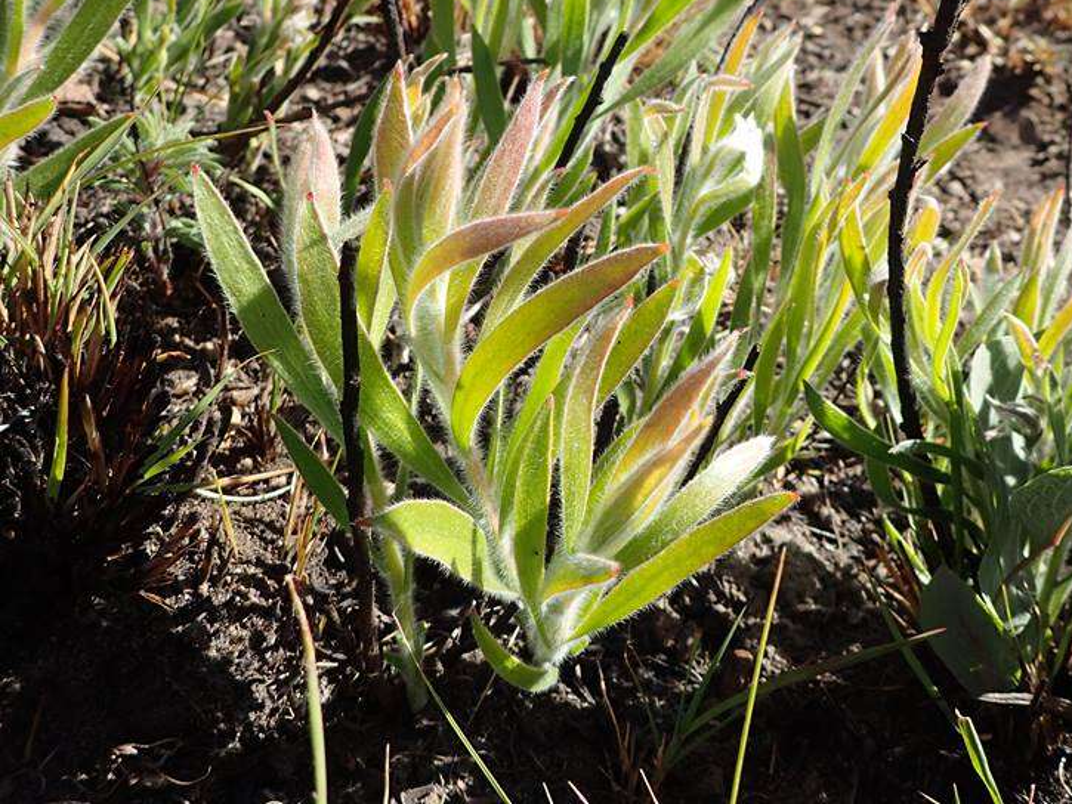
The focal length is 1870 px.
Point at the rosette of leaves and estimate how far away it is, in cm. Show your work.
Position in the image: (493, 380)
Endpoints: (311, 127), (648, 602)
Apparent span = sqrt((648 - 311)^2 + (602 - 127)^2) = 582 px
Real span ≈ 17.3 cm
Distance = focal length * real span / apparent span = 1870 * 17.3 / 582 = 55.6 cm
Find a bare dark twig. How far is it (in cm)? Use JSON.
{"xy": [905, 179], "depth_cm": 58.7}
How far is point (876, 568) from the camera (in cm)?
73.1
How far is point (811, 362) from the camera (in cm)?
68.1
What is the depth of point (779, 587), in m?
0.722
